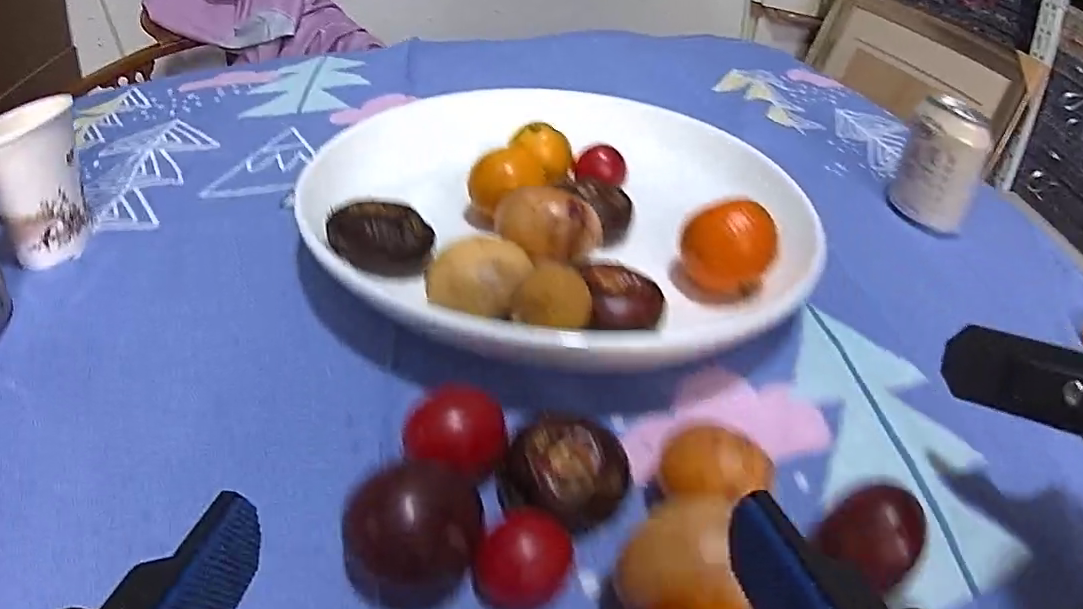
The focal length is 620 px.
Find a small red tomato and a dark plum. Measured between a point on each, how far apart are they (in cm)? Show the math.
Small red tomato: at (523, 558), depth: about 15.4 cm
Dark plum: at (412, 523), depth: about 15.0 cm
Difference in the image plane: about 3.0 cm
Depth difference = 15.4 - 15.0 = 0.4 cm
Total distance = sqrt(difference in the image plane^2 + depth difference^2) = sqrt(3.0^2 + 0.4^2) = 3.0 cm
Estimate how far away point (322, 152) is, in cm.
30.4
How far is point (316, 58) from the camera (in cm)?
54.1
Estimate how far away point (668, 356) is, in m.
0.21
